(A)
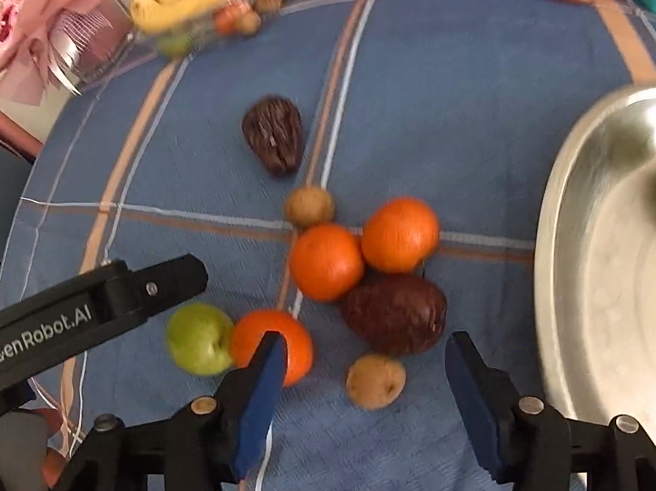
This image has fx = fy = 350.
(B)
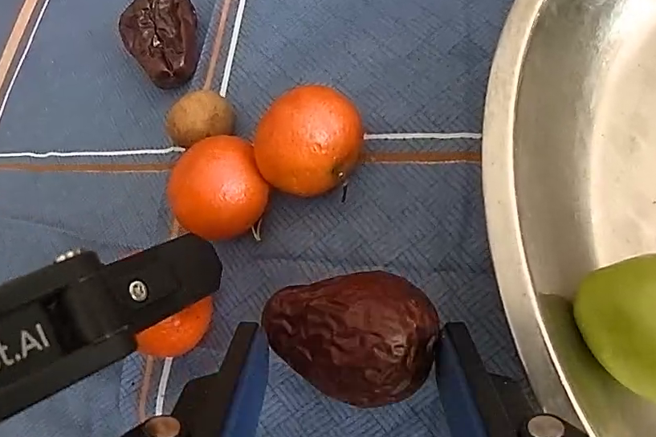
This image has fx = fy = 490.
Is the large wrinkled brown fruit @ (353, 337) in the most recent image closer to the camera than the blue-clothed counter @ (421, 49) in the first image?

yes

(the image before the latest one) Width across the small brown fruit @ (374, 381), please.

25 mm

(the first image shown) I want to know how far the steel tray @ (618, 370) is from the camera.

120 mm

